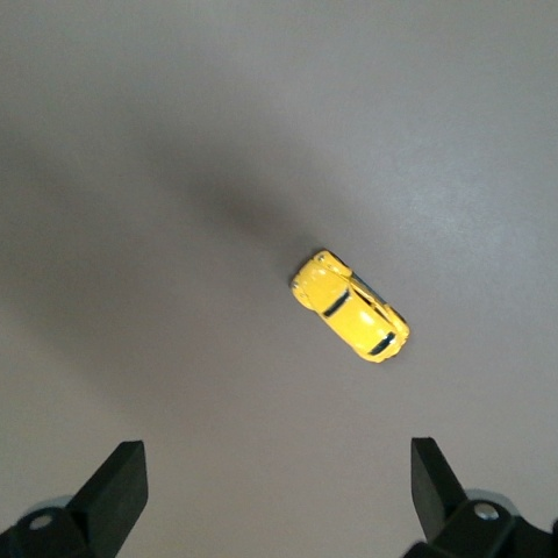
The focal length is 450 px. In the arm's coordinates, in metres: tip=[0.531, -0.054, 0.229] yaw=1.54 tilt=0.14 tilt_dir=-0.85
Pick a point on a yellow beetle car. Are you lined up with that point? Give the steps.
Yellow beetle car: pixel (326, 285)
Spot straight below the gripper: (319, 302)
Error right in the image ≈ 0.006 m
Error up in the image ≈ 0.014 m
Image right, in the arm's axes = (cos(yaw), sin(yaw)) = (cos(1.54), sin(1.54)) = (0.031, 1.000)
Image up, in the arm's axes = (-sin(yaw), cos(yaw)) = (-1.000, 0.031)
Move = error right · image right + error up · image up = 0.006 · (0.031, 1.000) + 0.014 · (-1.000, 0.031) = (-0.014, 0.006) m
Target = tip + move = (0.531, -0.054) + (-0.014, 0.006) = (0.517, -0.048) m
Distance to move = √((-0.014)² + 0.006²) = 0.015 m
Lined up (within 0.02 m)? 0.015 < 0.02, so yes
